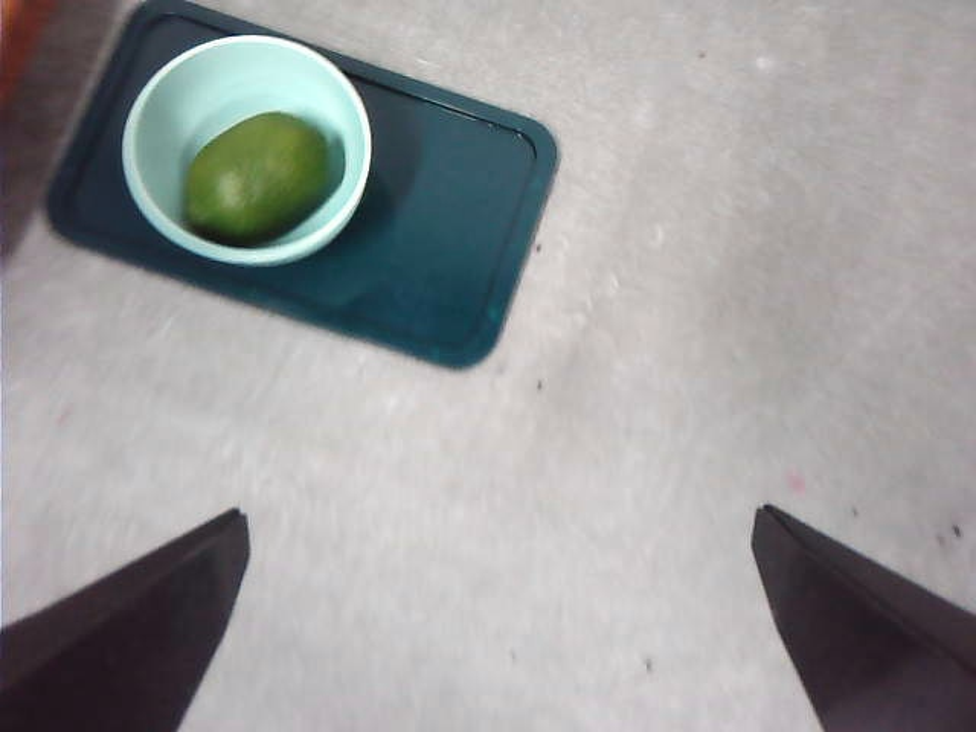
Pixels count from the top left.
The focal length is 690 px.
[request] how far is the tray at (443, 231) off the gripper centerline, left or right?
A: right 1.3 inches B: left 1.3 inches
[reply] B
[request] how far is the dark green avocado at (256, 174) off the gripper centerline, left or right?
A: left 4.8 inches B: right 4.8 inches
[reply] A
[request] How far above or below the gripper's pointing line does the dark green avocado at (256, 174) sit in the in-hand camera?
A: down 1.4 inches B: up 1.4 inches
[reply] B
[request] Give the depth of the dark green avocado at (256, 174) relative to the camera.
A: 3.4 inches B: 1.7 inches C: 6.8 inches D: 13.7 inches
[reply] D
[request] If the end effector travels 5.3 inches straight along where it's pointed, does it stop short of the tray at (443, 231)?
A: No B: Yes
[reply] B
